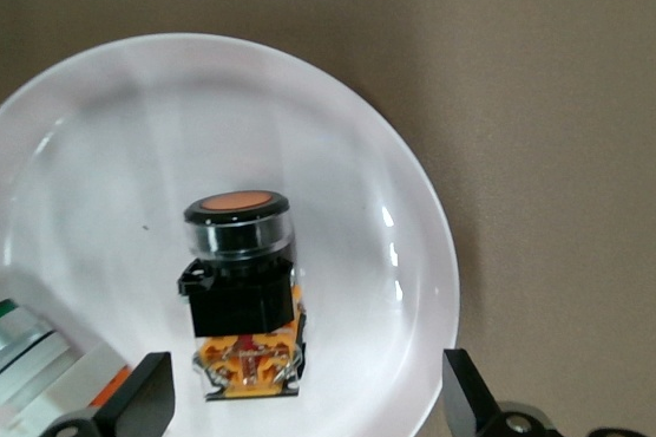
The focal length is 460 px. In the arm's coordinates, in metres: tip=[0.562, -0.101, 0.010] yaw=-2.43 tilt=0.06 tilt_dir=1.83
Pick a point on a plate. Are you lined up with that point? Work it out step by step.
Plate: at (79, 177)
Where the gripper would land: (307, 358)
Offset right in the image ≈ -0.083 m
Offset up in the image ≈ 0.065 m
Image right, in the arm's axes = (cos(yaw), sin(yaw)) = (cos(-2.43), sin(-2.43)) = (-0.757, -0.653)
Image up, in the arm's axes = (-sin(yaw), cos(yaw)) = (0.653, -0.757)
Move = offset right · image right + offset up · image up = -0.083 · (-0.757, -0.653) + 0.065 · (0.653, -0.757) = (0.105, 0.005) m
Target = tip + move = (0.562, -0.101) + (0.105, 0.005) = (0.667, -0.096) m
Distance to move = √(0.105² + 0.005²) = 0.105 m
Lined up (within 0.02 m)? 0.105 ≥ 0.02, so no
